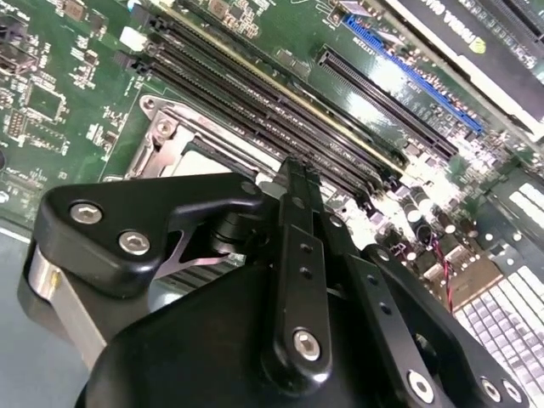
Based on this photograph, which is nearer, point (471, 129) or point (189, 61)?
point (189, 61)

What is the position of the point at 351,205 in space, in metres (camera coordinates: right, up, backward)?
(0.049, -0.002, -0.206)

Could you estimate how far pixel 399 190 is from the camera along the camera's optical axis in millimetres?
178

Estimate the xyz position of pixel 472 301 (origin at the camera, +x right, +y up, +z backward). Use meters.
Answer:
(0.120, -0.059, -0.198)

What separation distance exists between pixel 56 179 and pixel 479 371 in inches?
8.51

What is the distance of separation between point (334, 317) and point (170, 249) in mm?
48

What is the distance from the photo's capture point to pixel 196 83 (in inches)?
6.45

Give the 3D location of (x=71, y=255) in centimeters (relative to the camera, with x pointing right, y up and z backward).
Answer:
(-4.1, -1.1, -6.8)

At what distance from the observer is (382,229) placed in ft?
0.708

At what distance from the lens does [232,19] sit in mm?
150

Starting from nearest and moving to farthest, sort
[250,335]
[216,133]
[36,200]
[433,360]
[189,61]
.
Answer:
[250,335], [433,360], [189,61], [216,133], [36,200]

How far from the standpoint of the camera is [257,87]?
0.536ft

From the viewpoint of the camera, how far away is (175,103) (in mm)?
170

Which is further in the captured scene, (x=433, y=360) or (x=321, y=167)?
(x=321, y=167)

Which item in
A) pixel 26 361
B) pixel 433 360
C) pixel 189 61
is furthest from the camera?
pixel 26 361

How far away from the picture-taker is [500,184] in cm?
19.6

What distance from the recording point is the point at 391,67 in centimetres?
16.2

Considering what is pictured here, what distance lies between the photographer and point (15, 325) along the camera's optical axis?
0.809ft

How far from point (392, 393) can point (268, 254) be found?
4.7cm

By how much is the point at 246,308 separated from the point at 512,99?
0.100m

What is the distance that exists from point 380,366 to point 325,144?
0.131m

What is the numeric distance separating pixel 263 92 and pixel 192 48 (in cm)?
3.8

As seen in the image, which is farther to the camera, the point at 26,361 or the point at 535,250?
the point at 26,361
